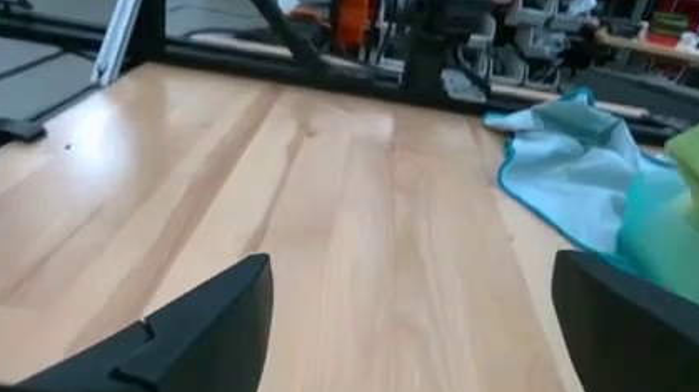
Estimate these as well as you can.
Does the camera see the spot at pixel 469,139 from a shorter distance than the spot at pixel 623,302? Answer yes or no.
no

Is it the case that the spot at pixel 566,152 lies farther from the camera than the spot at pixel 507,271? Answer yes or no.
yes

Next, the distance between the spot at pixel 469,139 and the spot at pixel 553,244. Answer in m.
0.215 m

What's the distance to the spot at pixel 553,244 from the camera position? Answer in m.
0.432 m

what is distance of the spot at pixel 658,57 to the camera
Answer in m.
2.153 m

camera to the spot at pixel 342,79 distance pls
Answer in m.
0.686 m

